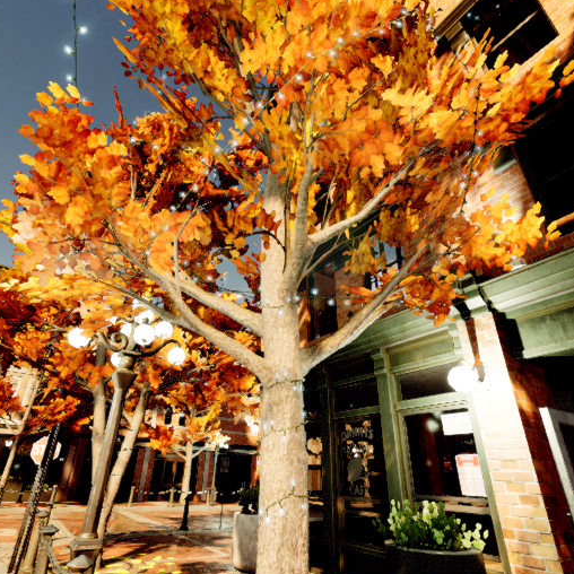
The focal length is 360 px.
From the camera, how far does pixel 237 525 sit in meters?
6.61

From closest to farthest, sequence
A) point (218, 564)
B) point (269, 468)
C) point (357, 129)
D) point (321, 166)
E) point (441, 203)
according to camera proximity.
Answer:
point (357, 129), point (321, 166), point (269, 468), point (441, 203), point (218, 564)

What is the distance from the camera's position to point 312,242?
2.68 m

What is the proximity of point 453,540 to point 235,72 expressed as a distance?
5.36 meters

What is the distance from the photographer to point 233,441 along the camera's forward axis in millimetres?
25717

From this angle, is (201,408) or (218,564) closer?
(218,564)

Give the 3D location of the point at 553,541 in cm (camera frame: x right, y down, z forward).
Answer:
(264, 253, 373)

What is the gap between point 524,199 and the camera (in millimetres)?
5038

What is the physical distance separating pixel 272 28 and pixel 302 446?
3.48m

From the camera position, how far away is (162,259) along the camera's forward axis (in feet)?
8.31

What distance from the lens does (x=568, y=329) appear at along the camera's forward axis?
430 centimetres

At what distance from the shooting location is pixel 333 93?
1941 millimetres

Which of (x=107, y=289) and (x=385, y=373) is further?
(x=385, y=373)

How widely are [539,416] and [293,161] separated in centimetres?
435

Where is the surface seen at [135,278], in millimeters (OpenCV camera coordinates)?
(-1359, -79, 3173)

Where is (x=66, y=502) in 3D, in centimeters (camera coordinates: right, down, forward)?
(-1142, 1108, 1839)

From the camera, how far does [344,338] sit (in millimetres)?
2934

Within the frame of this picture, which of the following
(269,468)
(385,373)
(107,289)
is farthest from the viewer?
(385,373)

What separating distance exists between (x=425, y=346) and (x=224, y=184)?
301 inches

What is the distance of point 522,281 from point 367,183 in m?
2.68

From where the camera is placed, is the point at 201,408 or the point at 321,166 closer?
the point at 321,166

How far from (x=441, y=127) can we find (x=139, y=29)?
290cm

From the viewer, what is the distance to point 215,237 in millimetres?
9753
